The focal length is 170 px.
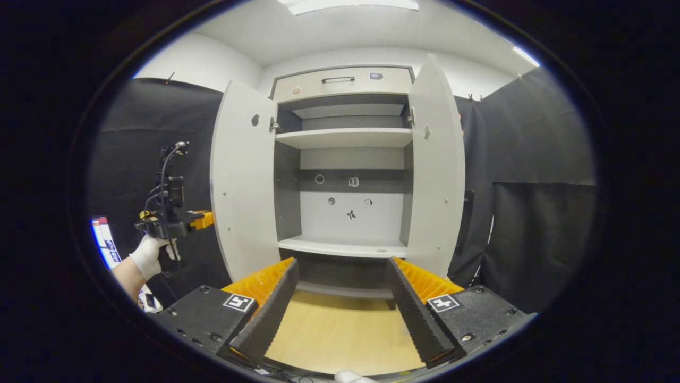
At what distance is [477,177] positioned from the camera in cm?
89.4

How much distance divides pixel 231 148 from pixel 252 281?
0.41 m

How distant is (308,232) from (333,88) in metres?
0.80

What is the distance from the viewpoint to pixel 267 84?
4.016 ft

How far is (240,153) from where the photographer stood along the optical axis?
40.2cm

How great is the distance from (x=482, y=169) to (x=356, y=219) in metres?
0.98

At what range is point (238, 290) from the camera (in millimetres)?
78

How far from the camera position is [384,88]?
0.45 metres

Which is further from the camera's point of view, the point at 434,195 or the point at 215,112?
the point at 215,112

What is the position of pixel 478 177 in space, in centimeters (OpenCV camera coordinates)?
(95.7, -13.8, 89.1)

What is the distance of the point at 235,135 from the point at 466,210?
566 mm

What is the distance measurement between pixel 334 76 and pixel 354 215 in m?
0.73

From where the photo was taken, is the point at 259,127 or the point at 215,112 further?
the point at 215,112

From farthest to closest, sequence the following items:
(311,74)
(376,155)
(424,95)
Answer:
(376,155)
(311,74)
(424,95)

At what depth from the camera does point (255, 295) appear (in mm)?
79

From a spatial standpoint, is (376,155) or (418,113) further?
(376,155)

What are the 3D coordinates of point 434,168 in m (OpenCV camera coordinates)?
(0.201, -0.066, 0.323)

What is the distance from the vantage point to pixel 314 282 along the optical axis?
0.67m

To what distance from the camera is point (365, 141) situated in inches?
23.91

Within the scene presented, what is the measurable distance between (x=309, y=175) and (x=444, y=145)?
27.92 inches

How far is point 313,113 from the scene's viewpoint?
2.254ft

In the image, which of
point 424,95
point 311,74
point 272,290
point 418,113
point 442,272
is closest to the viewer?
point 272,290

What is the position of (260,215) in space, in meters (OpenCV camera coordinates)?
(-0.270, 0.075, 0.520)
